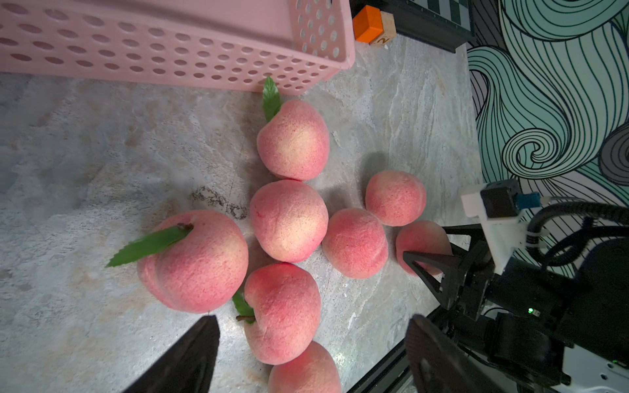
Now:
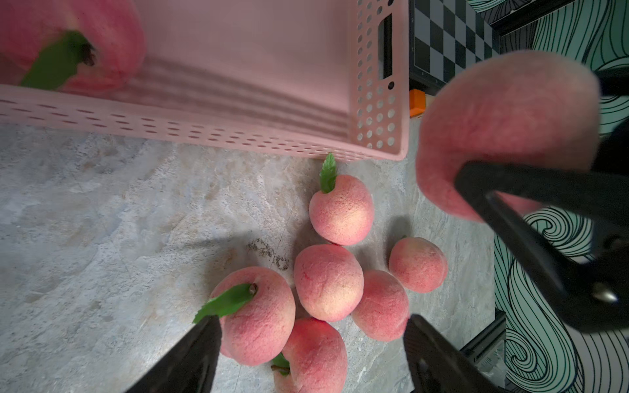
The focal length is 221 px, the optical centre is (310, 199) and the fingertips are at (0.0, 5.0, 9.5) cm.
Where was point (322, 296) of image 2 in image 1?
[277, 232]
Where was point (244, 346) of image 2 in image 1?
[178, 287]
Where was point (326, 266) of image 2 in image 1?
[278, 199]
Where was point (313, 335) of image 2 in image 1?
[274, 276]
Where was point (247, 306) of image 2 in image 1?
[177, 244]
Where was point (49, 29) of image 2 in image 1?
out of view
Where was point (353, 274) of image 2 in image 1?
[310, 203]
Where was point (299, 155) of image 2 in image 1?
[235, 86]
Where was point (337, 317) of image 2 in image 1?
[300, 253]
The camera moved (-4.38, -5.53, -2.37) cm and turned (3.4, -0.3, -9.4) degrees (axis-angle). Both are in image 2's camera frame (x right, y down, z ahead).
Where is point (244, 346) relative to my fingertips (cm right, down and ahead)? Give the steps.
Same point in image 1: (178, 287)
Lens distortion: small
With the camera's turn undone = (178, 287) rotated by (-3.4, 0.3, 9.4) degrees = (163, 279)
Shift in x = 163 - 244 = -81 px
Pixels from centre = 163 - 310 = -147 px
Depth = (focal length · move right - pixels from centre · move ahead) / shift = (221 · (-4.38) - (-147) · (-2.37)) / (-81) = (-967.98 - 348.39) / (-81) = -1316.37 / (-81) = 16.3 cm
Right of the camera ≈ -4.9 cm
Down from the camera ≈ 10.2 cm
From the fingertips = (right, down, depth) - fingertips = (-4.9, 10.2, 16.3) - (0.0, 5.0, 9.5) = (-4.9, 5.2, 6.8) cm
Would closing now pinch that exact spot? no
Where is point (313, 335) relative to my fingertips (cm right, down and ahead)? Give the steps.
Same point in image 1: (274, 276)
Lens distortion: small
With the camera's turn undone = (274, 276) rotated by (-3.4, 0.3, 9.4) degrees = (261, 284)
Shift in x = 261 - 313 = -52 px
Pixels from centre = 261 - 310 = -49 px
Depth = (focal length · move right - pixels from centre · move ahead) / shift = (221 · (-4.38) - (-49) · (-2.37)) / (-52) = (-967.98 - 116.13) / (-52) = -1084.11 / (-52) = 20.8 cm
Right of the camera ≈ 0.2 cm
Down from the camera ≈ 12.0 cm
From the fingertips = (right, down, depth) - fingertips = (0.2, 12.0, 20.8) - (0.0, 5.0, 9.5) = (0.2, 7.0, 11.3) cm
Would closing now pinch that exact spot? no
